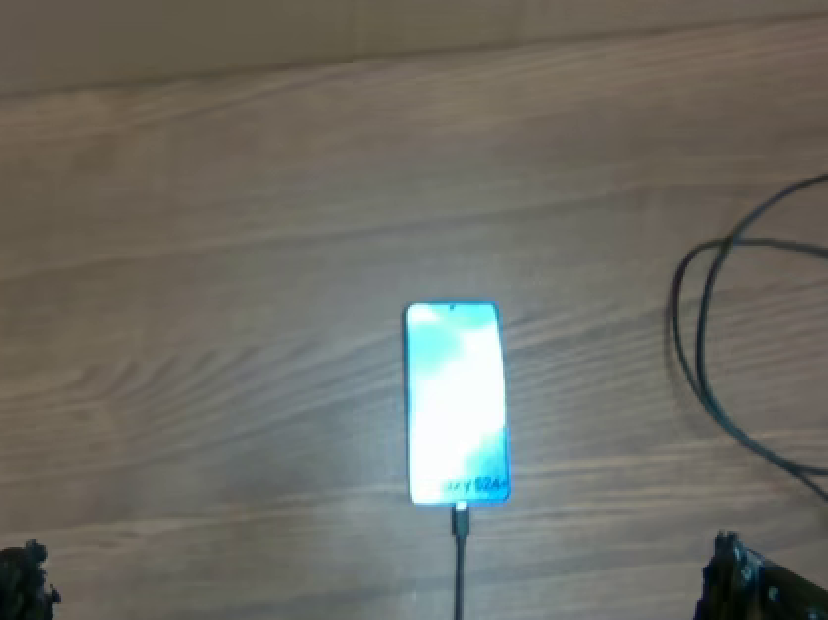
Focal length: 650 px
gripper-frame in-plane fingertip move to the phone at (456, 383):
3 inches right, 7 inches down.
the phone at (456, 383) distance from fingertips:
16 inches.
